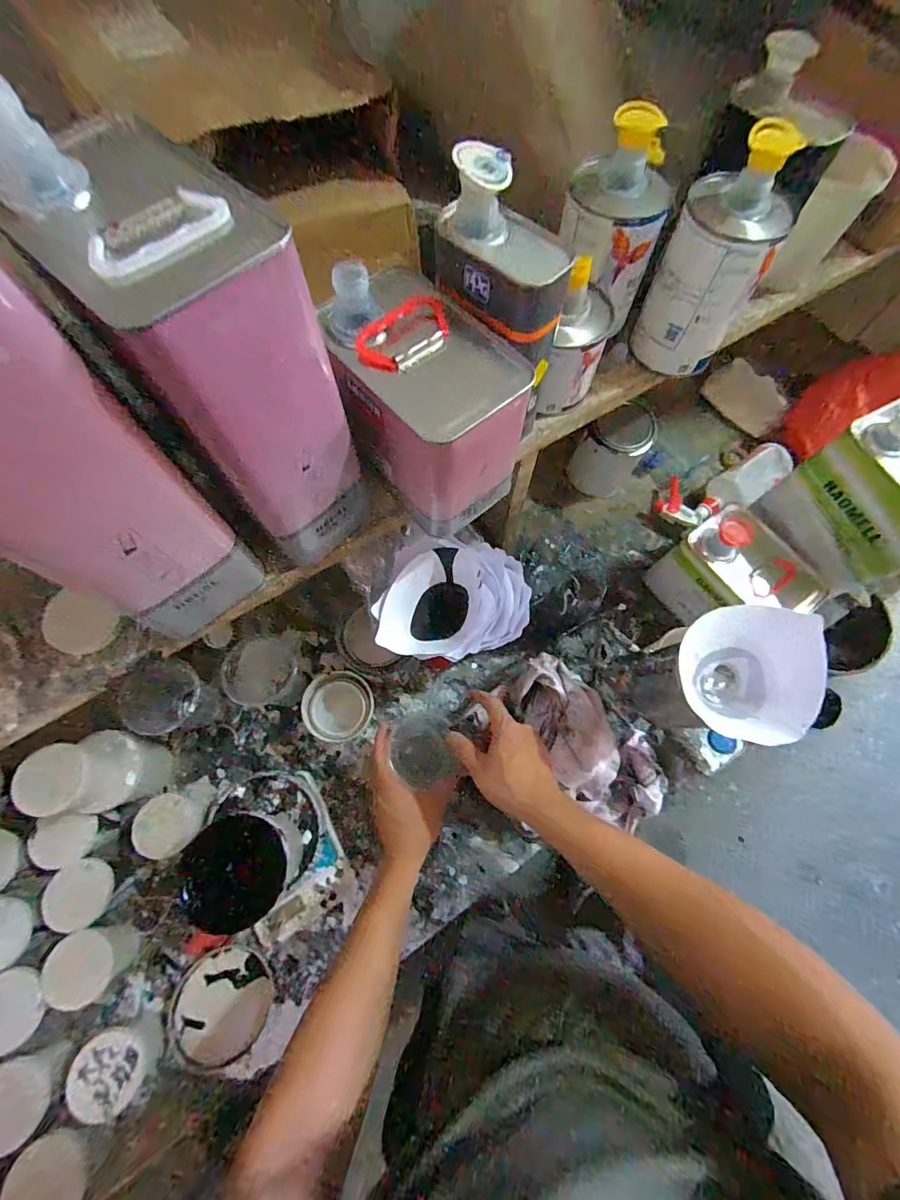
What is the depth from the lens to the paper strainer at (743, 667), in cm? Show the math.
Opposite edges: (677, 673), (828, 673)
Actual size across the line of sight ≈ 13.7 cm
Size in pixels = 828 - 677 = 151 px
Focal length ≈ 440 px
Distance from the camera = focal length × actual size / size in pixels = 440 × 13.7 / 151 = 39.9 cm
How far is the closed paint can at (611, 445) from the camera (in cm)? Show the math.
Opposite edges: (643, 405), (580, 494)
Actual size across the line of sight ≈ 18.3 cm
Size in pixels = √((643 - 580)² + (494 - 405)²) = 109 px
Distance from the camera = focal length × actual size / size in pixels = 440 × 18.3 / 109 = 73.9 cm
